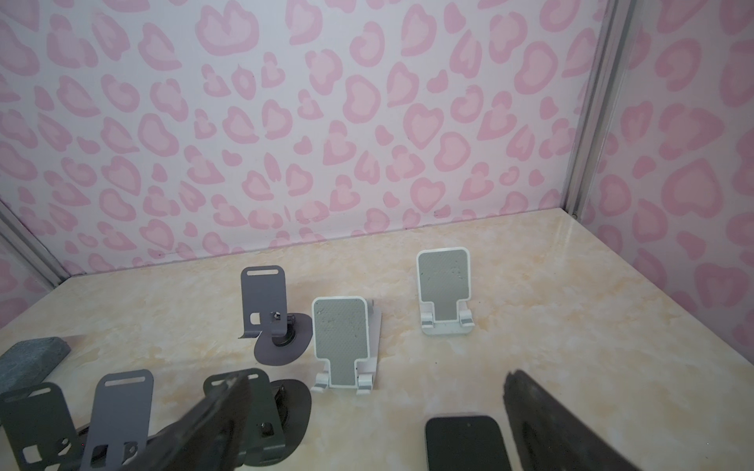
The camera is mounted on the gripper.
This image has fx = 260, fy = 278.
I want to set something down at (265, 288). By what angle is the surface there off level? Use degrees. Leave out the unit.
60
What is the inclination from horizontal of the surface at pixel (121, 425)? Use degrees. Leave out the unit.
40
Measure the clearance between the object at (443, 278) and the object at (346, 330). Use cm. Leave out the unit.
5.5
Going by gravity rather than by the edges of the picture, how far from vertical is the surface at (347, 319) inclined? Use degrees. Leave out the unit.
34
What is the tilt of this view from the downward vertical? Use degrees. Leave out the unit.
57
